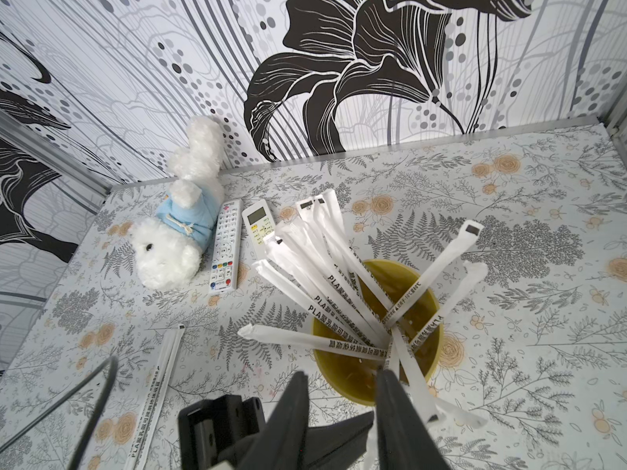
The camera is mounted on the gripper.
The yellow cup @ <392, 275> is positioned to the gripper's right.
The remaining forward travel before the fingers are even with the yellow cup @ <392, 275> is 0.15 m.
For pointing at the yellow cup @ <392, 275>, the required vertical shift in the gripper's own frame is down.
